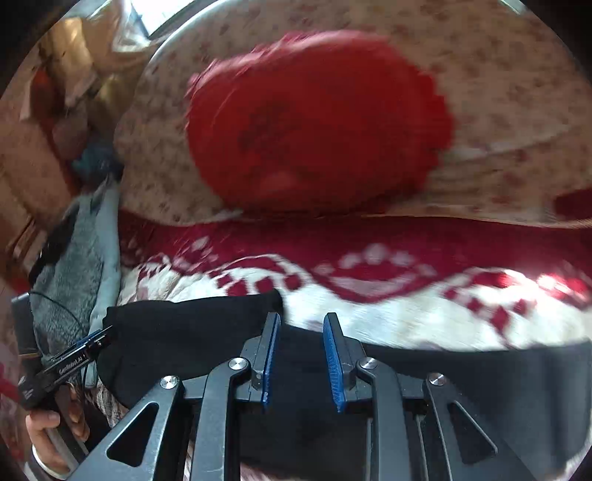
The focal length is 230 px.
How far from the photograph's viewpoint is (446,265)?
0.195 meters

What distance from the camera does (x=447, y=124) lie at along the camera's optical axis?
0.220 m

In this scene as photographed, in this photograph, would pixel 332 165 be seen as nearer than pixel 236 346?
No

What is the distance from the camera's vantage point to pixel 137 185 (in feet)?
1.822

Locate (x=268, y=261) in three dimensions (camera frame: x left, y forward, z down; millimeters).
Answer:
(35, 270, -2)

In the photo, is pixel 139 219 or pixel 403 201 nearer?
pixel 403 201

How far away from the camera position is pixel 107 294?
33.6 centimetres

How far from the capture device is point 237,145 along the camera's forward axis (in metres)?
0.292

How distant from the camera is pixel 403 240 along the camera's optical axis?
0.231m

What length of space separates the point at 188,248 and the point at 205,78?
298 mm

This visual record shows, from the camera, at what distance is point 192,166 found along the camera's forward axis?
473 mm

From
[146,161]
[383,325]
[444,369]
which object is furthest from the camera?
[146,161]

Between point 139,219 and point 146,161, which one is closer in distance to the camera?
point 139,219

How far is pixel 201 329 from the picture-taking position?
0.202 metres

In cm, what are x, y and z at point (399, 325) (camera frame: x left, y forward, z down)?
(-8.5, 17.3, 5.3)

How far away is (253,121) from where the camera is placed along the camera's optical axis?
264mm

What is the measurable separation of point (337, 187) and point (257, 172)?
117 mm

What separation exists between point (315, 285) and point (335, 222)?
104mm

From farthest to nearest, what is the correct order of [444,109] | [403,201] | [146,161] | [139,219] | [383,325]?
[146,161] > [139,219] > [403,201] > [444,109] > [383,325]

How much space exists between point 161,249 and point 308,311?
363 millimetres

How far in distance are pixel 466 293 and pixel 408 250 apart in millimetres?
77

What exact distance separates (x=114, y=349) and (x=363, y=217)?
37.5 centimetres

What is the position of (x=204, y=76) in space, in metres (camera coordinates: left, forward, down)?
(0.159, 0.269, -0.318)
